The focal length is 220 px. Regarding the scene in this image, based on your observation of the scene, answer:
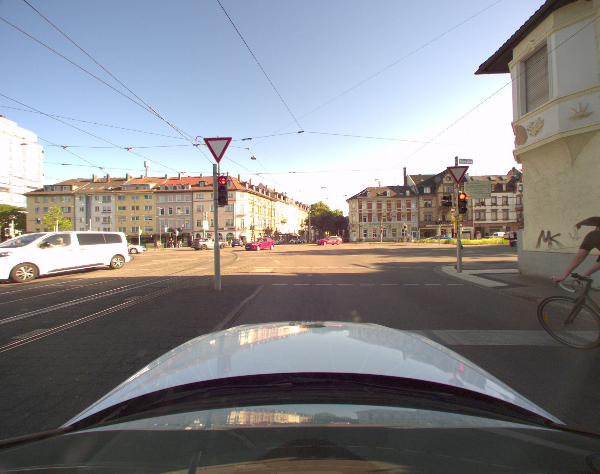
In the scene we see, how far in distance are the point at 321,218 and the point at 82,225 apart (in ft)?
211

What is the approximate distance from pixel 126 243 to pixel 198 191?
51.3 m

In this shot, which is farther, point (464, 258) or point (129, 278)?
point (464, 258)

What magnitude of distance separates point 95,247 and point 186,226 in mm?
52850

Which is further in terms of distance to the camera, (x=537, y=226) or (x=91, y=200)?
(x=91, y=200)

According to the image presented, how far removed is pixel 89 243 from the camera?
1014 centimetres

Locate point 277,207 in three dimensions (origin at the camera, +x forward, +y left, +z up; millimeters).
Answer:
(78517, 9289, 9916)

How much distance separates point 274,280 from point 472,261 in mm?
10567

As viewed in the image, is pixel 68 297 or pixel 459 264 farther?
pixel 459 264

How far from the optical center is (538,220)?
23.2 ft

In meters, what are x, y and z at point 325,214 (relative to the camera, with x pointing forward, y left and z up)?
(68.83, -6.60, 6.53)

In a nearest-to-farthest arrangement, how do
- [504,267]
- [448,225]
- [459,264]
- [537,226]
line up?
[537,226] → [504,267] → [459,264] → [448,225]

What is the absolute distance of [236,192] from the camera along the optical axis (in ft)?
190

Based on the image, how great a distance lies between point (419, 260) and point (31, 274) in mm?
17573

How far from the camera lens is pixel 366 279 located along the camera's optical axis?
7.74 m

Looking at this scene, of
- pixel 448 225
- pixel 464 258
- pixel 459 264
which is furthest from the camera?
pixel 448 225

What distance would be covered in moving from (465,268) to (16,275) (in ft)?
56.8

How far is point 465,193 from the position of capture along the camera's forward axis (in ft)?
29.7

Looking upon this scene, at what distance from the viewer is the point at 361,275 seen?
852 centimetres

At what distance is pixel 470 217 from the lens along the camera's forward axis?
187ft

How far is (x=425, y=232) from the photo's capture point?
59.3m

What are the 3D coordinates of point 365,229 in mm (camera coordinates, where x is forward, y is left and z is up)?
(57926, -15849, 1471)

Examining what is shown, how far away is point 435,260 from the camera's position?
524 inches
